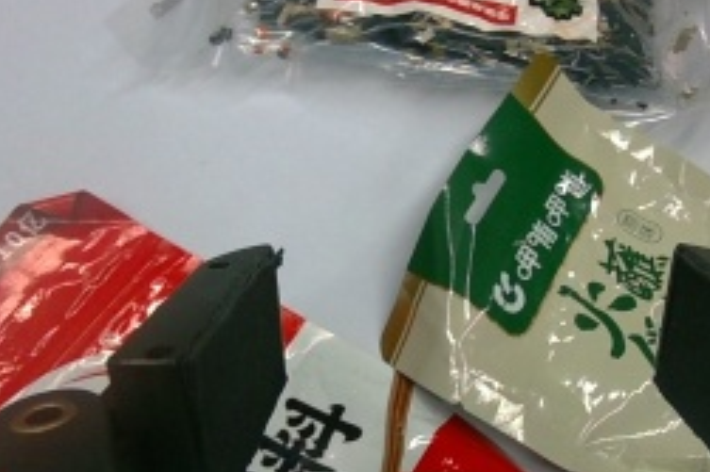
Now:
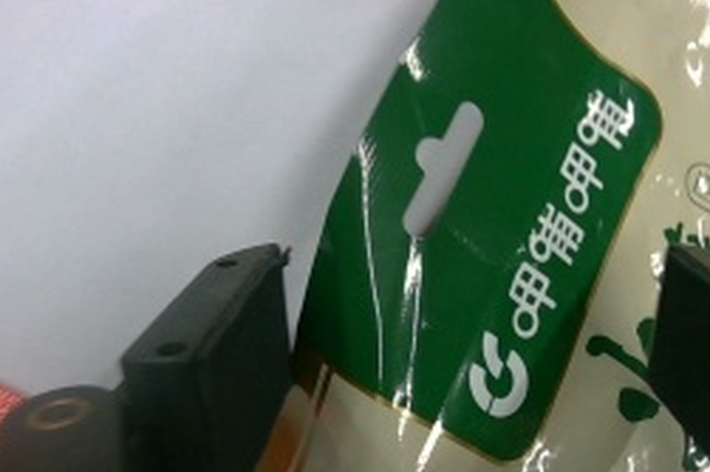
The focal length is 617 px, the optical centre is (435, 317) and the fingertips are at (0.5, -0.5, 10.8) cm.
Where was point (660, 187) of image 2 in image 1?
[602, 219]
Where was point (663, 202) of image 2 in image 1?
[604, 226]
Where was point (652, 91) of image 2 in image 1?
[597, 172]
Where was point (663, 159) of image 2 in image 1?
[604, 206]
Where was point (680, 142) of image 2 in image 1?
[614, 198]
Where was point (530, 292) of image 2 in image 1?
[526, 258]
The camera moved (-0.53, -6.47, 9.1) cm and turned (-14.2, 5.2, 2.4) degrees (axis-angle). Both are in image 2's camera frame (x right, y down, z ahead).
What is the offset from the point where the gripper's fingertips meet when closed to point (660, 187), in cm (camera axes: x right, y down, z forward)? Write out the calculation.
Match in image 1: (602, 219)
Lens distortion: small
Corrected for the turn = (602, 219) rotated by (14.2, -5.2, -2.4) degrees = (545, 50)
Disparity in y = 50 - 187 = -137 px
Pixels from centre = 50 - 317 = -267 px
Depth = (focal length · move down - pixels from centre · move ahead) / disparity = (617 · (-6.47) - (-267) · 9.1) / (-137) = (-3991.99 - (-2429.7)) / (-137) = -1562.29 / (-137) = 11.4 cm
Right of the camera = (x - centre x) · depth / focal length = (660 - 435) · 11.4 / 617 = 4.2 cm
Down from the camera = (y - centre y) · depth / focal length = (187 - 317) · 11.4 / 617 = -2.4 cm
From the fingertips = (right, down, depth) - fingertips = (4.2, -2.4, 11.4) - (0.5, -0.5, 10.8) = (3.7, -1.9, 0.6) cm
Between the fingers? maybe
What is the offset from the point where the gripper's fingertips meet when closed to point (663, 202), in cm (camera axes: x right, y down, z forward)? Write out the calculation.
Match in image 1: (604, 226)
Lens distortion: small
Corrected for the turn = (604, 226) rotated by (14.2, -5.2, -2.4) degrees = (547, 58)
Disparity in y = 58 - 202 = -144 px
Pixels from centre = 58 - 317 = -259 px
Depth = (focal length · move down - pixels from centre · move ahead) / disparity = (617 · (-6.47) - (-259) · 9.1) / (-144) = (-3991.99 - (-2356.9)) / (-144) = -1635.09 / (-144) = 11.4 cm
Right of the camera = (x - centre x) · depth / focal length = (663 - 435) · 11.4 / 617 = 4.2 cm
Down from the camera = (y - centre y) · depth / focal length = (202 - 317) · 11.4 / 617 = -2.1 cm
From the fingertips = (right, down, depth) - fingertips = (4.2, -2.1, 11.4) - (0.5, -0.5, 10.8) = (3.7, -1.6, 0.6) cm
Between the fingers? maybe
